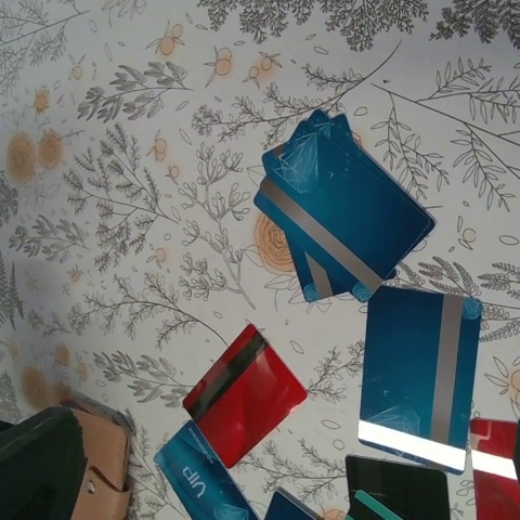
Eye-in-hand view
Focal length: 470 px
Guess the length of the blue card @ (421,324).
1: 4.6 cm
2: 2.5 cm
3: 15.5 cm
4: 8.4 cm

4: 8.4 cm

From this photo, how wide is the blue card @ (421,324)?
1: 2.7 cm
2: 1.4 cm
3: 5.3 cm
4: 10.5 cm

3: 5.3 cm

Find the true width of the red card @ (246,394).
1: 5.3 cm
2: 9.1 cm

1: 5.3 cm

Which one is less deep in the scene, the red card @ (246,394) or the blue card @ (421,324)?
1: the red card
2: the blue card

2: the blue card

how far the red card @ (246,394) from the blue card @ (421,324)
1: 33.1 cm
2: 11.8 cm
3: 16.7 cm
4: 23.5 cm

2: 11.8 cm

